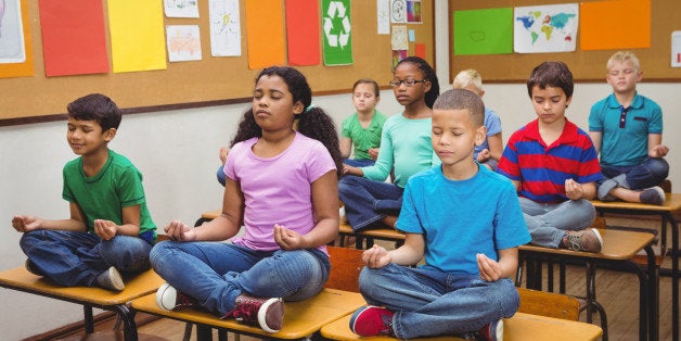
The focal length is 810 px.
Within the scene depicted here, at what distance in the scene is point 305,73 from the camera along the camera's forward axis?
201 inches

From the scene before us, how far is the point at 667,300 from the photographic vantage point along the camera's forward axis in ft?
13.8

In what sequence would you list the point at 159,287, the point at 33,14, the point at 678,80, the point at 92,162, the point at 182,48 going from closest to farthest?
the point at 159,287, the point at 92,162, the point at 33,14, the point at 182,48, the point at 678,80

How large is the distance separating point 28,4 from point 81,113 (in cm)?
87

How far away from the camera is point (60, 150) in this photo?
3703 millimetres

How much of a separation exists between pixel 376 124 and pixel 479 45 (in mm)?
1942

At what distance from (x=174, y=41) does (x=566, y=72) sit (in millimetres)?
1999

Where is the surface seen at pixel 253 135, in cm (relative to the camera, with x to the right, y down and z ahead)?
(-30, -12, 276)

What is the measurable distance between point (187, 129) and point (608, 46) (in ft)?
10.6

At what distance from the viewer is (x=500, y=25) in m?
6.30

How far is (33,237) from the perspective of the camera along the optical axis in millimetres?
2762

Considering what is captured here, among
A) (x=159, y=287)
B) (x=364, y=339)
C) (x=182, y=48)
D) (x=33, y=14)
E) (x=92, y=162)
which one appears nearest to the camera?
(x=364, y=339)

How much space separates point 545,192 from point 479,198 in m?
1.16

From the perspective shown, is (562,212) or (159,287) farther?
(562,212)

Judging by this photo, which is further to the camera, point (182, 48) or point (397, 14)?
point (397, 14)

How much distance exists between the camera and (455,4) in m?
6.55

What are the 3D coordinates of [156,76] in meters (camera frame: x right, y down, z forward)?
(-0.93, -0.47, 4.09)

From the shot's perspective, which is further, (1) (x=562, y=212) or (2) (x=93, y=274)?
(1) (x=562, y=212)

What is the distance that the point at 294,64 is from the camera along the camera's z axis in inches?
197

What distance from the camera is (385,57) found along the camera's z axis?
588cm

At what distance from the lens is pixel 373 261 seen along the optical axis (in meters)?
2.10

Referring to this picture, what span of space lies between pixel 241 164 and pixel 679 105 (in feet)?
13.6

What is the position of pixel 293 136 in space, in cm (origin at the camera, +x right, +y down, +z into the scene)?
(-15, -11, 264)
